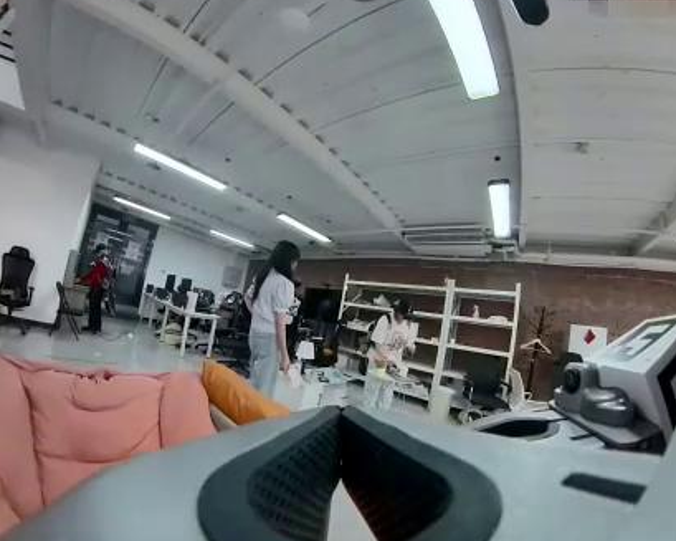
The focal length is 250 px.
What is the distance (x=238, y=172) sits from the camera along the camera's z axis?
3431 mm

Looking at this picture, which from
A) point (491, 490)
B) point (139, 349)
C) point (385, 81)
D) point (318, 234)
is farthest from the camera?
point (318, 234)

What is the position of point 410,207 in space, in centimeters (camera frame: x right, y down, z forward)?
(108.4, -95.0, 362.4)

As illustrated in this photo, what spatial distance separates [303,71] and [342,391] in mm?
3221

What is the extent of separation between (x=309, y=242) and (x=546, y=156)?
4.62 meters

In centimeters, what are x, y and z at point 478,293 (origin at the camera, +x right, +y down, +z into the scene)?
(212.9, 33.0, 347.8)

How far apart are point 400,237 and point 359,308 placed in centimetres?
157.9

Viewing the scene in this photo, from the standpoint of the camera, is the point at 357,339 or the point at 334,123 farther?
the point at 357,339

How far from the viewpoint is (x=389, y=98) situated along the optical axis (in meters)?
1.82

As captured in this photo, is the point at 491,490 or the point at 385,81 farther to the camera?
the point at 385,81

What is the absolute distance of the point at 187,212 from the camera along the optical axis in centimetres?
493.9

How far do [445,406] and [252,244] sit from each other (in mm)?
4964

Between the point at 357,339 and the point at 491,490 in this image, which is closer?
the point at 491,490

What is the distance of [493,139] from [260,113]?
2087mm

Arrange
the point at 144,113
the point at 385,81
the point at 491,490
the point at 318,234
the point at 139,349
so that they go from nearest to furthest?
the point at 491,490, the point at 385,81, the point at 144,113, the point at 139,349, the point at 318,234

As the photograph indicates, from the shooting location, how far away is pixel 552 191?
227.6cm

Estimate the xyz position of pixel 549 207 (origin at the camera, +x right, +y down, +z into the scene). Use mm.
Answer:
(2667, -838, 2578)

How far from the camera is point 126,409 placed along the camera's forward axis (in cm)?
48.6

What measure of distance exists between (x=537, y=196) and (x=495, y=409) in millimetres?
2727

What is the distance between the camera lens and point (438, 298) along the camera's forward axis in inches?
156.89

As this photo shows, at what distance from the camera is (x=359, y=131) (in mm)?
2294

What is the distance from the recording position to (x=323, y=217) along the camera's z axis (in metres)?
4.57

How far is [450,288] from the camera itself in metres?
3.66
